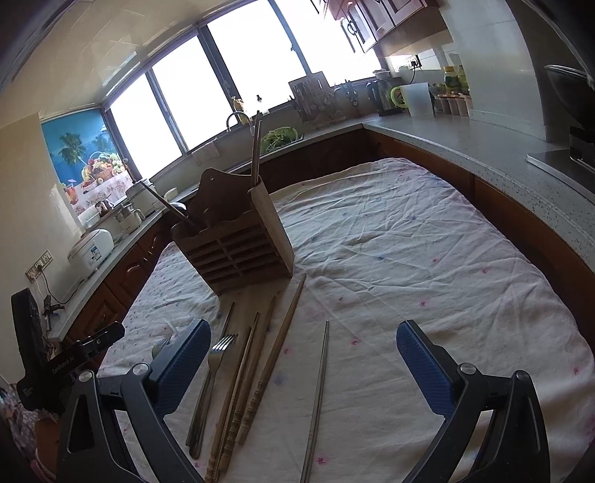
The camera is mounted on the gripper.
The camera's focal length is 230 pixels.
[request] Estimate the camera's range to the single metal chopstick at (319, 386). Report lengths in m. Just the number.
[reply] 0.187
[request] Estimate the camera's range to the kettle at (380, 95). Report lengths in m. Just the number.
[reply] 1.005
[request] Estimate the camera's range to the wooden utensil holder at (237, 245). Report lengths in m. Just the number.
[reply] 0.310
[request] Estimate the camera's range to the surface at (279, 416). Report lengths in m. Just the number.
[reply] 0.173
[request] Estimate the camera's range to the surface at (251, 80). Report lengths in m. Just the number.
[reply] 1.480
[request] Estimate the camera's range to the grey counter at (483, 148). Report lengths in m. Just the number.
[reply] 0.328
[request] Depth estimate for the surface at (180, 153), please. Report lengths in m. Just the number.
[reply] 1.836
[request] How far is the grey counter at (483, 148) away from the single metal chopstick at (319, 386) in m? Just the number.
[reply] 0.522
